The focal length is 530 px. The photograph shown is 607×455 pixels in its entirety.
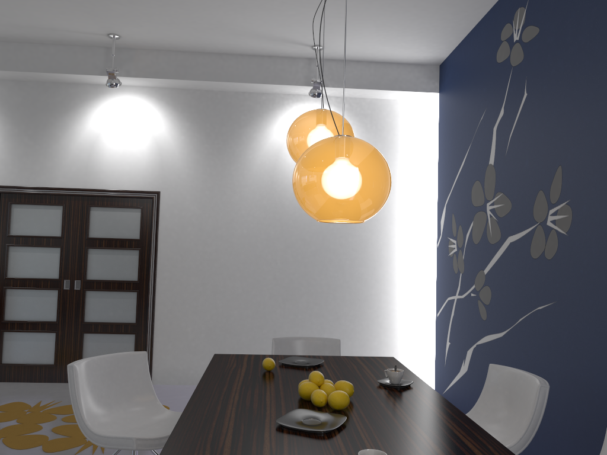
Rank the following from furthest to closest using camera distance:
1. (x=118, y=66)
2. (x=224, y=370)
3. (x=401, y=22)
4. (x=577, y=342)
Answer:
(x=118, y=66)
(x=401, y=22)
(x=577, y=342)
(x=224, y=370)

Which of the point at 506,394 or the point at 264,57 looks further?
the point at 264,57

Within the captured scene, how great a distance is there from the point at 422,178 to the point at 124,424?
163 inches

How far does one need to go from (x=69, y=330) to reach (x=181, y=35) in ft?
10.7

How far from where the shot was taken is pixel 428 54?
5.38m

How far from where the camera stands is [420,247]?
584 cm

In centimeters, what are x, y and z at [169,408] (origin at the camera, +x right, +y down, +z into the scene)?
(-120, 163, 474)

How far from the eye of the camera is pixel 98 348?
18.3 feet

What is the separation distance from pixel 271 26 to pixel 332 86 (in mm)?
1020

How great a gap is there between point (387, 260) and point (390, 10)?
259 cm

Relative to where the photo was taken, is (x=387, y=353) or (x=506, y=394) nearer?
(x=506, y=394)

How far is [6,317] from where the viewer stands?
5543 millimetres

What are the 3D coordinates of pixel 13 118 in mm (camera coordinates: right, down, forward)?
(-3097, -1163, 5622)

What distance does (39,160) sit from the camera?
5618 mm

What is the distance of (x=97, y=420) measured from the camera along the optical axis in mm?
2755

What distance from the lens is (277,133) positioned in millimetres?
5806

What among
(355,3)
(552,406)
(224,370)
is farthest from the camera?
(355,3)

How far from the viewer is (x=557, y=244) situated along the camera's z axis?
10.6 feet

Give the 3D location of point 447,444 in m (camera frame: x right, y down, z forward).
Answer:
(0.48, 0.73, 1.77)

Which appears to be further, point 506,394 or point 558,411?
point 558,411

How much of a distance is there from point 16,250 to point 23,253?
83 mm

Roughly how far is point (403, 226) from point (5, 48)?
4.55m

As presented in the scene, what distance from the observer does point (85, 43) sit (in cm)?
534
